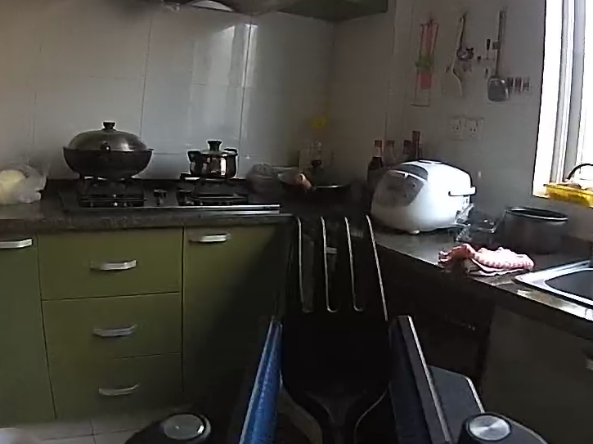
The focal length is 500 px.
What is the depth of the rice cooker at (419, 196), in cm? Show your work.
Physical size ≈ 32.4 cm
Endpoints: (373, 190), (472, 205)
Size in pixels = √((472 - 373)² + (205 - 190)²) = 100 px
Depth = focal length × physical size / size in pixels = 500 × 32.4 / 100 = 162.0 cm
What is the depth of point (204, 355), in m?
1.681
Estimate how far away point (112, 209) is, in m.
1.486
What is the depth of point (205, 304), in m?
1.643
